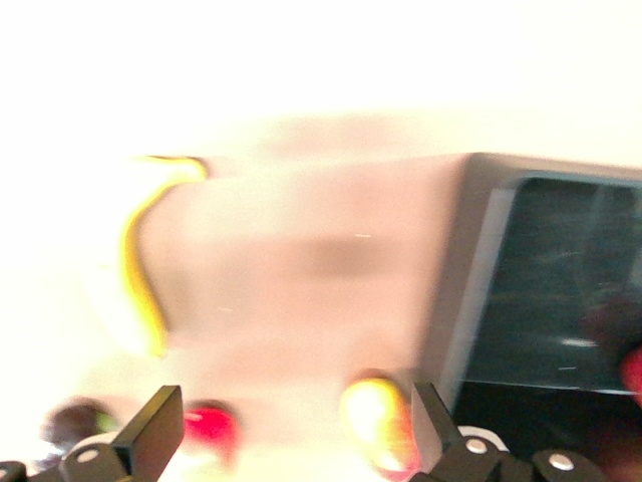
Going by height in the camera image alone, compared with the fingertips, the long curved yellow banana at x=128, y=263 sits higher.
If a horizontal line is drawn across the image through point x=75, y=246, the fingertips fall below it.
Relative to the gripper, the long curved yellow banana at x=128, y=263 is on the left.
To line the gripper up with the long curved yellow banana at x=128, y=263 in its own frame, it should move 15.0cm to the left and 3.4cm up.
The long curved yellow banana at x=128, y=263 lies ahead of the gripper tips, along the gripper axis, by 15.7cm.
